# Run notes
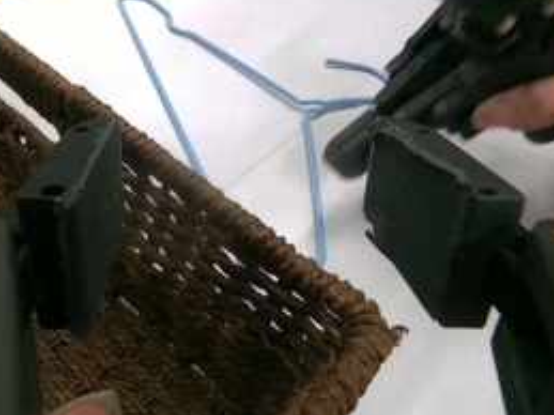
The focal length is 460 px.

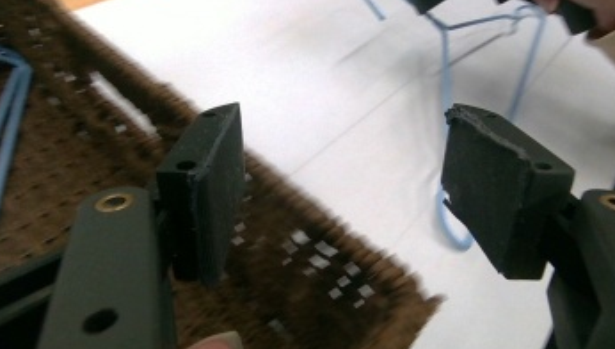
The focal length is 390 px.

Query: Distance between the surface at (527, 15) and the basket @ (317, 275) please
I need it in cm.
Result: approx. 50.1 centimetres
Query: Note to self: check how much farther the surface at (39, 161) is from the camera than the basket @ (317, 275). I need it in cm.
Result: approx. 11.6 centimetres
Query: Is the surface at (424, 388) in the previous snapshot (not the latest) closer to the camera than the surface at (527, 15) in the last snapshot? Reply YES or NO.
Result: YES
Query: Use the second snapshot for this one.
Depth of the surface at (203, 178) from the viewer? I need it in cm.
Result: approx. 7.9 centimetres
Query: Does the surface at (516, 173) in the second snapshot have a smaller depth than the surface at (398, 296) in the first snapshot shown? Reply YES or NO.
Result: YES
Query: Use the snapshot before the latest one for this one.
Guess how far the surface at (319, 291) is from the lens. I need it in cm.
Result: approx. 14.0 centimetres
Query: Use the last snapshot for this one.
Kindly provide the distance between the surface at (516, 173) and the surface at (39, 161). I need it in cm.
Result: approx. 30.2 centimetres
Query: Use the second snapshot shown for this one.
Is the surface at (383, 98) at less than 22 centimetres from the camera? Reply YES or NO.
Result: NO
